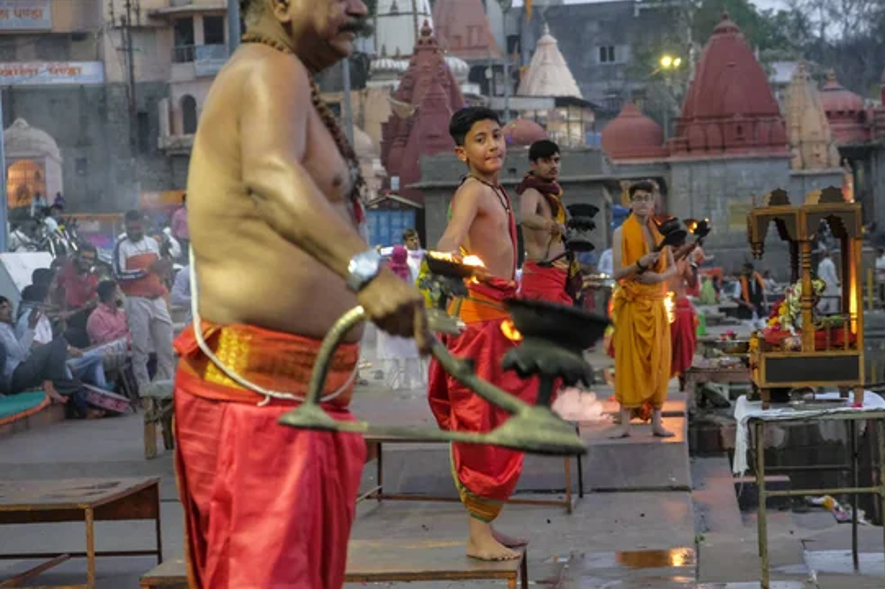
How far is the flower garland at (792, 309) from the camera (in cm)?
809.4
